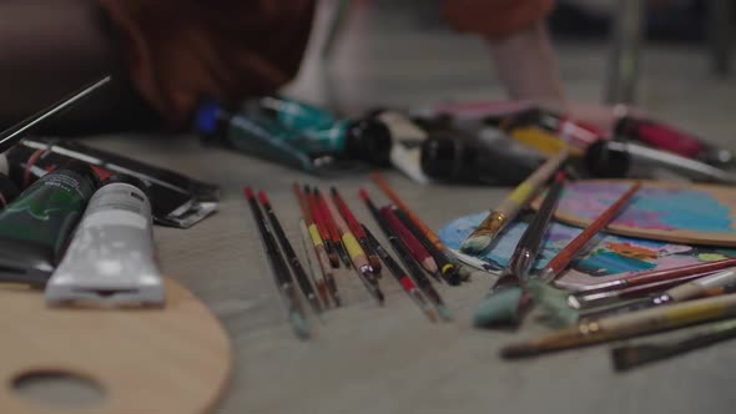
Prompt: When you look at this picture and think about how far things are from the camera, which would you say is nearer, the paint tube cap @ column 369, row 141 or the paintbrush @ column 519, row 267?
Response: The paintbrush

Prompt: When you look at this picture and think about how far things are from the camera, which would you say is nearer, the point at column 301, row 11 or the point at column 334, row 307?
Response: The point at column 334, row 307

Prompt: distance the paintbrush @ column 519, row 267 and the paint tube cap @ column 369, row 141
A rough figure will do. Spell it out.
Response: Twenty-eight centimetres

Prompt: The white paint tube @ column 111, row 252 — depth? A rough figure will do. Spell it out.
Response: Sixty-eight centimetres

